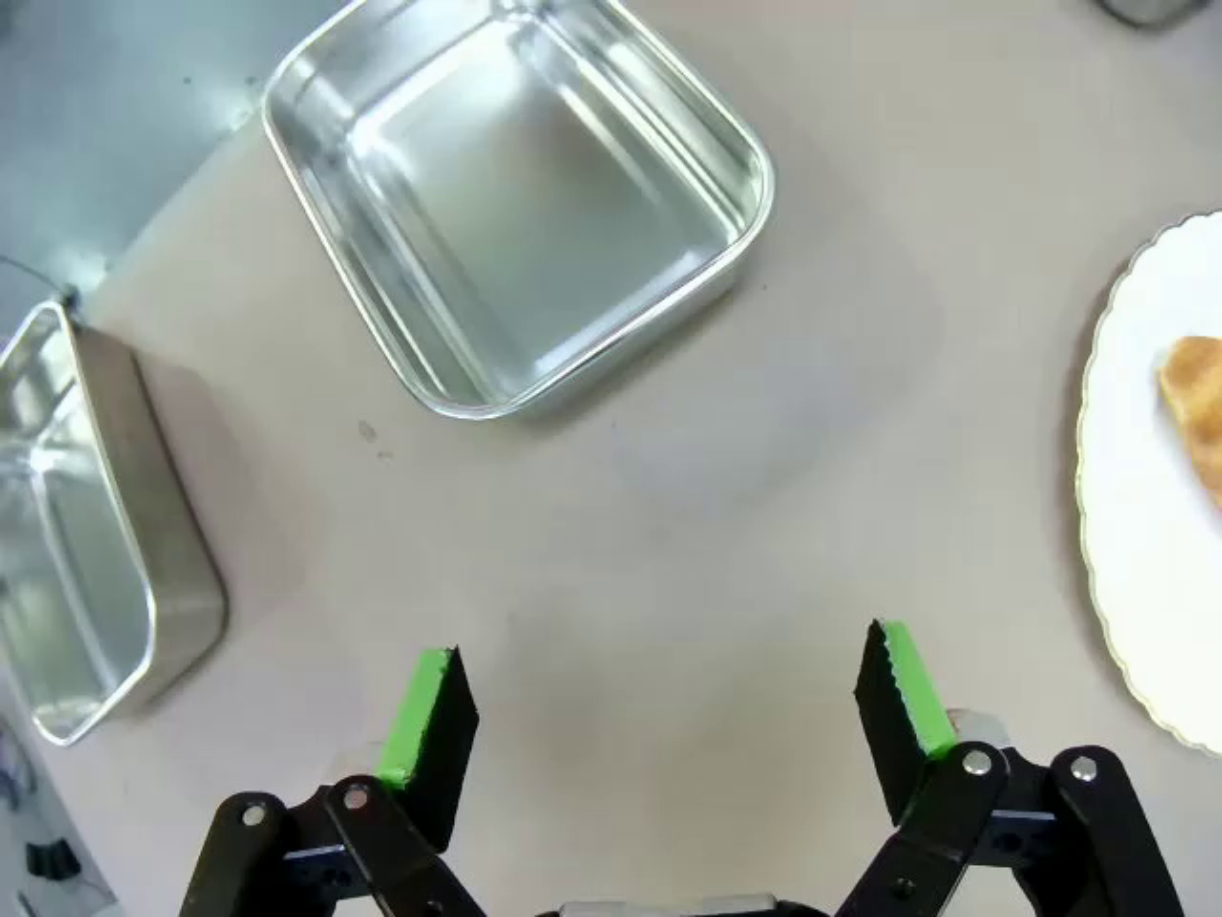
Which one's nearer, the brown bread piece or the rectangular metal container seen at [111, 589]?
the brown bread piece
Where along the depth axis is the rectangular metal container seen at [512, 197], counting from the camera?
254 millimeters
